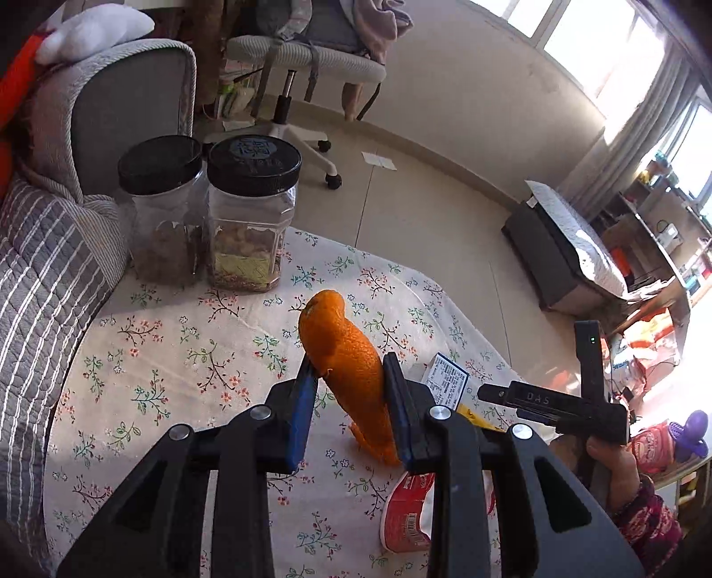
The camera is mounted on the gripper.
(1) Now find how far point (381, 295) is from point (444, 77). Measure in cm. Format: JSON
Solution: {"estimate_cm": 145.7}
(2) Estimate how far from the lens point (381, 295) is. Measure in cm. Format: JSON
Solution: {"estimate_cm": 38.6}
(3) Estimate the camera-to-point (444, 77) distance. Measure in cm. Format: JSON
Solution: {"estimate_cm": 108.2}
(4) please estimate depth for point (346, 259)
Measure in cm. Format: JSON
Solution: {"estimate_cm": 40.3}
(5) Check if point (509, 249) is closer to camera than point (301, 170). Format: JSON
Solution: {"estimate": false}
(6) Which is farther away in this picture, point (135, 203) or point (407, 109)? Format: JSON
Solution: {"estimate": "point (407, 109)"}
